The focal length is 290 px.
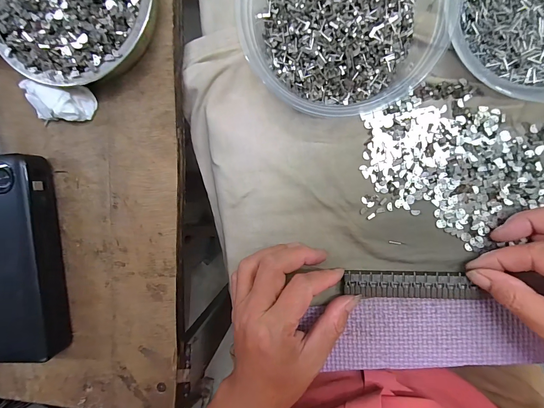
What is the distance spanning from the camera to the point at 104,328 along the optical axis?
23.1 centimetres

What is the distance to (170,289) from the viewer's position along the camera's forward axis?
221 millimetres

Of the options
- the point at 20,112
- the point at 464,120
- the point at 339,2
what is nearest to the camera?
the point at 339,2

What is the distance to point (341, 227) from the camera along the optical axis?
22.7 centimetres

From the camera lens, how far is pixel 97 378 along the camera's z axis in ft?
0.774

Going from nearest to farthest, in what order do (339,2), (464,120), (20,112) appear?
(339,2), (464,120), (20,112)

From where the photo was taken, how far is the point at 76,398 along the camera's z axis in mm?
237

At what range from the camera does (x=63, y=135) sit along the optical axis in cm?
22.2

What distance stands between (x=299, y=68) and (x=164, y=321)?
21.2cm

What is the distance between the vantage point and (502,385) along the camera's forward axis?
325 millimetres

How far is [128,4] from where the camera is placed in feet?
0.643

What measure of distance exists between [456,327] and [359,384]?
112 mm

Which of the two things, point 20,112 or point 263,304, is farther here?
point 20,112

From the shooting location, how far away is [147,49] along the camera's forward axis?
0.211 m

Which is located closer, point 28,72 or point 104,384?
point 28,72

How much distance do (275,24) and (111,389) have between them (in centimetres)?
30.7

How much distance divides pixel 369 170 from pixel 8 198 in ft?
0.852

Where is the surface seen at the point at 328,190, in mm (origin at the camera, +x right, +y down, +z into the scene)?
(44, -11, 228)

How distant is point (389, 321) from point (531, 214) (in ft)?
0.404

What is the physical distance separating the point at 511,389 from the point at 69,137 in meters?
0.506

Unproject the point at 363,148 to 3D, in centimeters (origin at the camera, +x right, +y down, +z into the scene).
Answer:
(7.0, -4.3, 22.3)

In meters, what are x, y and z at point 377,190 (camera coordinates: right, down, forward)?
(0.081, -0.010, 0.224)

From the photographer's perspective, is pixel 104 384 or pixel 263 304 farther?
pixel 104 384
